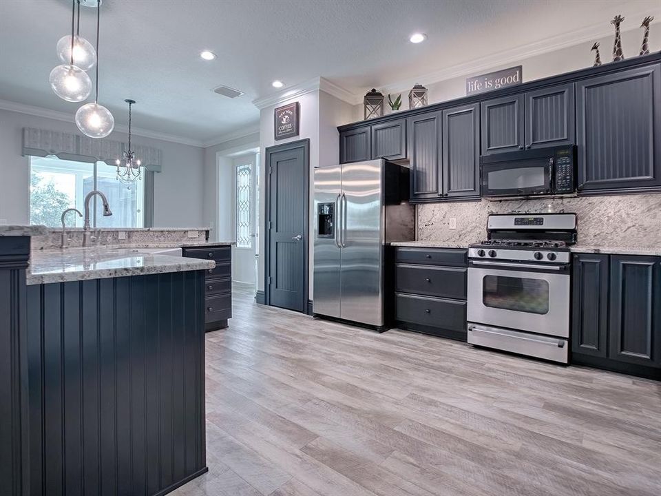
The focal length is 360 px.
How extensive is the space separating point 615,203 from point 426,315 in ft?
6.05

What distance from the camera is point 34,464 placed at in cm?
111

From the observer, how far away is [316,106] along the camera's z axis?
4.40 metres

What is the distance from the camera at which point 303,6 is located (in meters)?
2.91

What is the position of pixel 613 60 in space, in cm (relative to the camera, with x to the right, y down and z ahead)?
(227, -150, 289)

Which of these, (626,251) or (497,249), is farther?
(497,249)

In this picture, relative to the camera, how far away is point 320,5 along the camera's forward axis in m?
2.90

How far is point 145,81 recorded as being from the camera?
445 cm

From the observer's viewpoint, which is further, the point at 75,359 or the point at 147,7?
the point at 147,7

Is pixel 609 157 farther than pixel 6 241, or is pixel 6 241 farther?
pixel 609 157

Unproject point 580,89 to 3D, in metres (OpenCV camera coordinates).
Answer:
(2.04, -1.29, 2.95)

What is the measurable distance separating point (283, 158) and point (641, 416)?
4210 mm

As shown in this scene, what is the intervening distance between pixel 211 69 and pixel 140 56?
71 cm

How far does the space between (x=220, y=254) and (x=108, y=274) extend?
2.60 m

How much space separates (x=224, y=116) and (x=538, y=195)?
4.69m

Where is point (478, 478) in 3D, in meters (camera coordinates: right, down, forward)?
(0.61, 0.95, 1.48)

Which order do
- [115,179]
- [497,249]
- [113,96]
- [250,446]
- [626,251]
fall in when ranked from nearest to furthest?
1. [250,446]
2. [626,251]
3. [497,249]
4. [113,96]
5. [115,179]

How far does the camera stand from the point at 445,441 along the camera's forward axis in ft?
5.71

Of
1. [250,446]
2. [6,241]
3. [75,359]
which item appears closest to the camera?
[6,241]

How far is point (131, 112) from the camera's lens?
560 centimetres

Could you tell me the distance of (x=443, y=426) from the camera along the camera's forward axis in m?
1.88

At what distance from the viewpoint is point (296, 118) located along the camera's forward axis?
15.0 ft

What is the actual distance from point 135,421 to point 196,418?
25 cm
